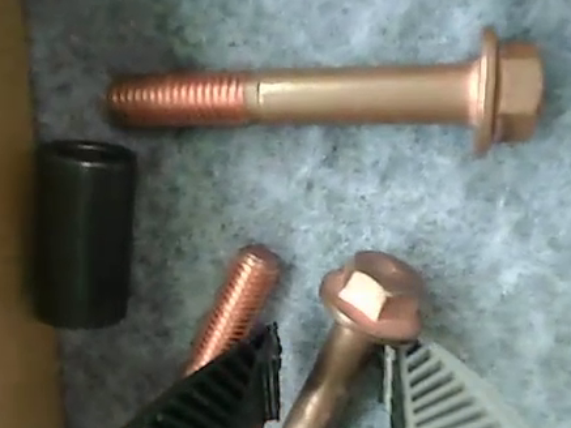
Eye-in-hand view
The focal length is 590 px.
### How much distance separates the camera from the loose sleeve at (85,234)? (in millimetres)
Maybe 111 millimetres.

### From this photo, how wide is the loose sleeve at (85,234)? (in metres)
It measures about 0.019 metres.

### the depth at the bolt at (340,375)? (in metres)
It's roughly 0.120 metres from the lens.

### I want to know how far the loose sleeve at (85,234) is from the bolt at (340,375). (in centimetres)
5.7 centimetres or so.

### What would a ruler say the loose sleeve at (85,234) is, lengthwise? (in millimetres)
close to 37 millimetres

